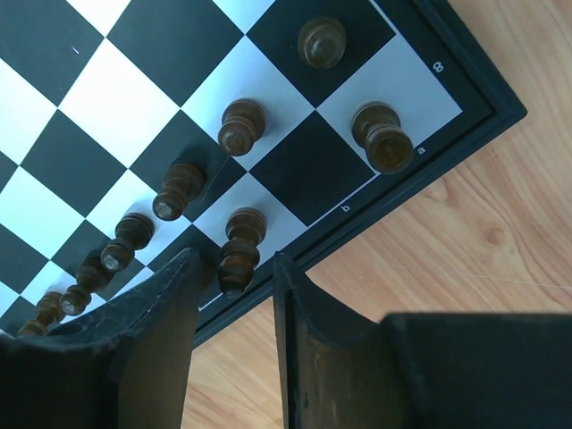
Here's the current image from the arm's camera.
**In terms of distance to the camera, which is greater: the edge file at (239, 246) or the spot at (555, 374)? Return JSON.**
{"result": "edge file at (239, 246)"}

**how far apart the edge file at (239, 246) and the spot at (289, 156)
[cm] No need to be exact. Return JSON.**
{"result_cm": 4}

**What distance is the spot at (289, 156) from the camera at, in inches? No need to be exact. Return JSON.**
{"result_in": 6}

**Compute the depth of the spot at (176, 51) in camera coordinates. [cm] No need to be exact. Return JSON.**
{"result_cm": 13}

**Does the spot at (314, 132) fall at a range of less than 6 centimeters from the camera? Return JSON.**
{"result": false}

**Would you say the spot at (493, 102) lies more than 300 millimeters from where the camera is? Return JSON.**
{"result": false}

